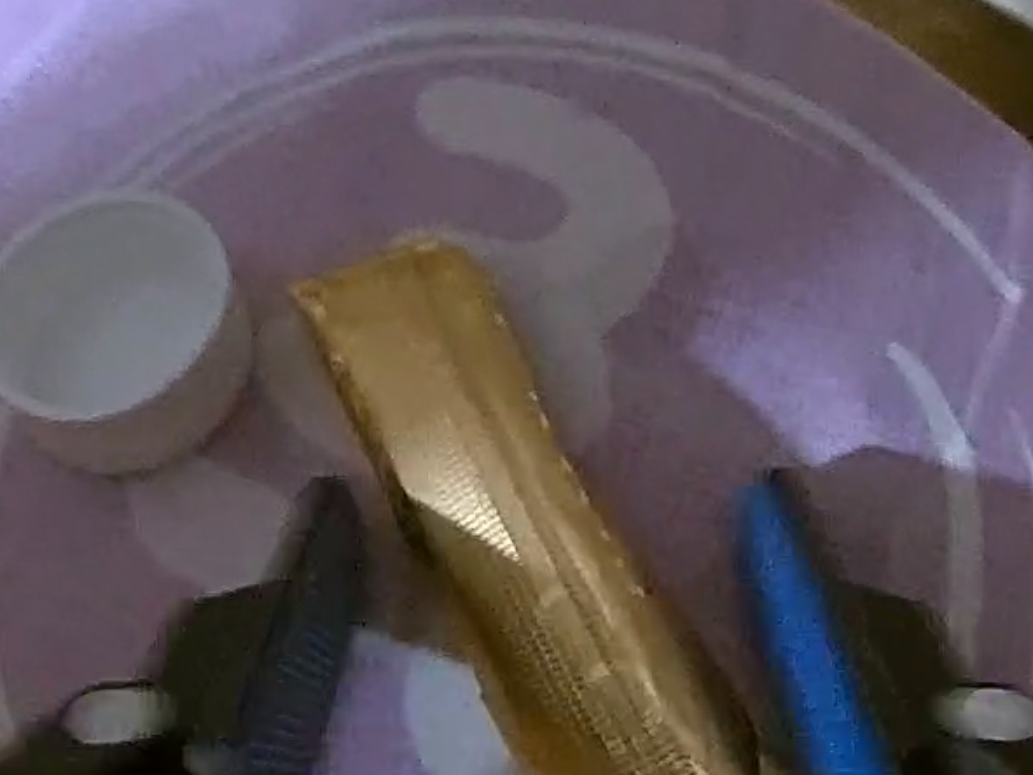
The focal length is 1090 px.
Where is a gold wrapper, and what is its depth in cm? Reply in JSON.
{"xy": [631, 740], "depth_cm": 9.9}
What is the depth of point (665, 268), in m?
0.14
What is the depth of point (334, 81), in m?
0.16
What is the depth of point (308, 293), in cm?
13.5
